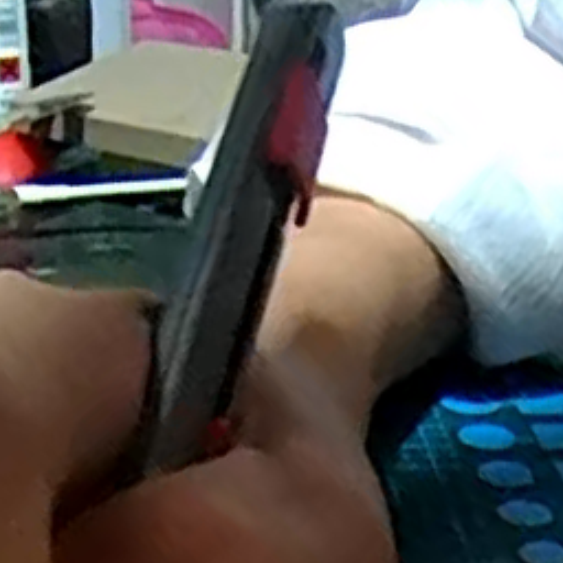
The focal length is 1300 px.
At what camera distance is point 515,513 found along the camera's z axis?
0.254 m

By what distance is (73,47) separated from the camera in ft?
1.998

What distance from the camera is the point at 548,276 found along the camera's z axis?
284 millimetres

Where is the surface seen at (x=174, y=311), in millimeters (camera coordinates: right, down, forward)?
(-12, 3, 148)

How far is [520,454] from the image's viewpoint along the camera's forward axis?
27.9cm

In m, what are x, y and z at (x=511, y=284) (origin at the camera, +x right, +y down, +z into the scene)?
(0.049, 0.001, 0.281)

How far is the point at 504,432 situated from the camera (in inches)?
11.31

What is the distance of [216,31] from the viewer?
1.683 meters

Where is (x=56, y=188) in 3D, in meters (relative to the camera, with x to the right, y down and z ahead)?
(-0.075, -0.031, 0.430)

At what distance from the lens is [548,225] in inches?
11.05

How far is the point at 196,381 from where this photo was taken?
0.145 meters

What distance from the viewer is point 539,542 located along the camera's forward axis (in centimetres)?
24.2
